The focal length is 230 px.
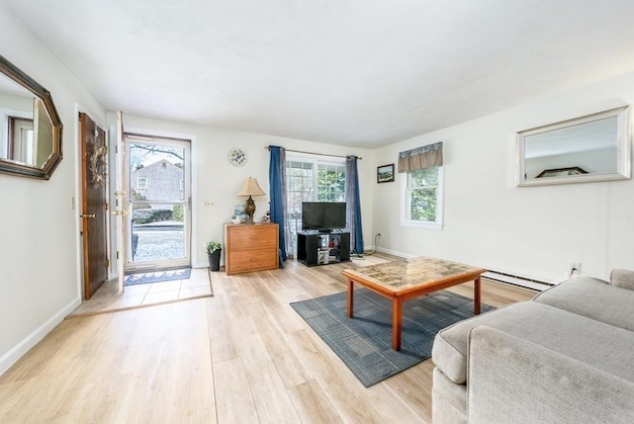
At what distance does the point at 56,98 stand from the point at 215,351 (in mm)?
2569

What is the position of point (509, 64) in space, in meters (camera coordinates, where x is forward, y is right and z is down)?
(2.11, 1.72, -1.32)

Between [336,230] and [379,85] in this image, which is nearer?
[379,85]

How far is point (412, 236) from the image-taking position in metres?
4.48

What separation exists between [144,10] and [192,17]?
11.7 inches

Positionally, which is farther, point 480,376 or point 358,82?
point 358,82

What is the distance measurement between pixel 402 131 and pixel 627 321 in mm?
3442

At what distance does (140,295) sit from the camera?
8.58 ft

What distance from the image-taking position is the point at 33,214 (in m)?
1.75

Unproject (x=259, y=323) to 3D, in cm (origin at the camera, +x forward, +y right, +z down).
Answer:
(208, -52, 100)

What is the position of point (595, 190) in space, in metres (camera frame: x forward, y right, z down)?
(2.46, 2.90, -0.22)

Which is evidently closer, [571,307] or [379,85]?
[571,307]

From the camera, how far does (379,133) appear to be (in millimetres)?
4125

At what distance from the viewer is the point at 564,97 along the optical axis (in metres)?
2.62

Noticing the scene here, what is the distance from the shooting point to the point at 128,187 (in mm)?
3504

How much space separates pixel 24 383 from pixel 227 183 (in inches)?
119

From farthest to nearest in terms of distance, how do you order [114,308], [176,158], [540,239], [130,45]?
1. [176,158]
2. [540,239]
3. [114,308]
4. [130,45]

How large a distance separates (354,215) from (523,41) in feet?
11.6

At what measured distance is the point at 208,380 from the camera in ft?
4.61

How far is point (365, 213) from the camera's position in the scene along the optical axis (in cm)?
535

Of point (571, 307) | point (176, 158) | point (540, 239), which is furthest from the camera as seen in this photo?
point (176, 158)

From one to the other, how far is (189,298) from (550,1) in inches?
151

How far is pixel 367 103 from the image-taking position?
2935mm
